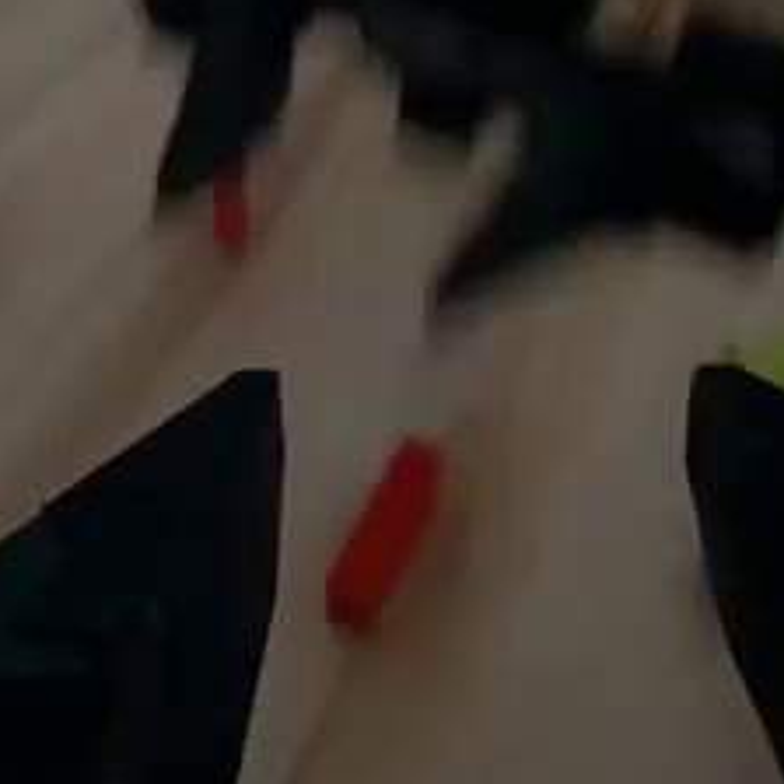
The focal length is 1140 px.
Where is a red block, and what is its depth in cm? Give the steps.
Position in the image: (376, 554)
Endpoints: (341, 628), (433, 443)
Span in the image = √((433 − 341)² + (628 − 443)²) = 207 px
True span ≈ 6.9 cm
Depth = focal length × true span / span in the image = 1140 × 6.9 / 207 = 38.0 cm
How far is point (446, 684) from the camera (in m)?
0.364
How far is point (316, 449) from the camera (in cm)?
42.5
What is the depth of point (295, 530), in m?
0.401
